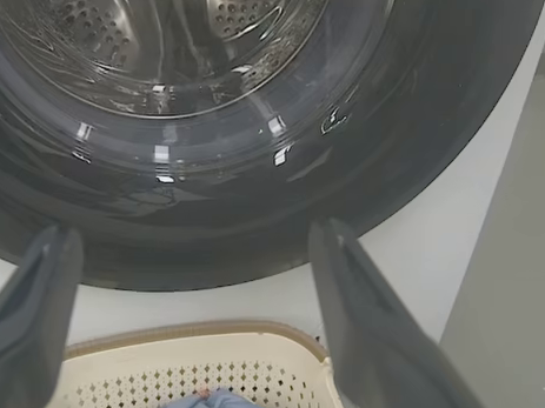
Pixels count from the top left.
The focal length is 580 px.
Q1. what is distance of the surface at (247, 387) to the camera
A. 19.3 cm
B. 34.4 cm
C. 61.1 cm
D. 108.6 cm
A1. C.

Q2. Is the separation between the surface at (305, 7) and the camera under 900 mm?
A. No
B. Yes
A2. B.

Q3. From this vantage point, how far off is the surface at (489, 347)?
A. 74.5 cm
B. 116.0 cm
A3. A.

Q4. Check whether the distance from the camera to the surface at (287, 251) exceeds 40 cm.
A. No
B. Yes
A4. B.

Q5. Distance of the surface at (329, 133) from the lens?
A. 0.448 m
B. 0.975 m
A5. A.

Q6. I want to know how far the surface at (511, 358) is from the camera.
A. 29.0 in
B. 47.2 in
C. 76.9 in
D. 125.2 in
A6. A.

